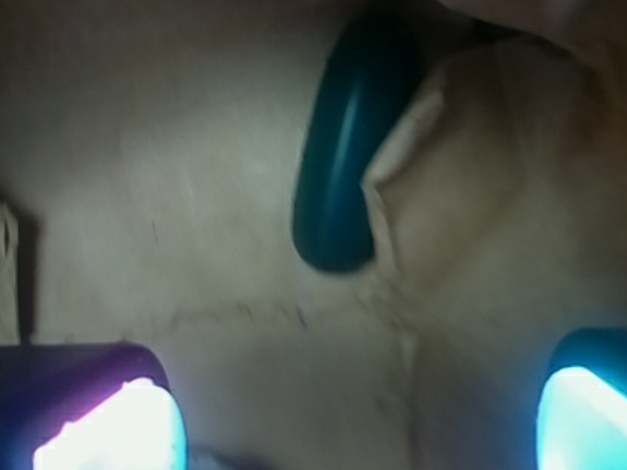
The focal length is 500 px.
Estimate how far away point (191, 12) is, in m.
0.136
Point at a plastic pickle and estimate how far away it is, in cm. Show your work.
Pixel: (346, 157)
Edge pixels: (318, 268), (389, 13)
Size in the image = √((389 − 318)² + (268 − 13)²) = 265 px
True size ≈ 7.3 cm
Depth = focal length × true size ÷ size in the image = 500 × 7.3 ÷ 265 = 13.8 cm
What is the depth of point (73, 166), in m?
0.141
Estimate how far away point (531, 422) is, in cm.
14.8
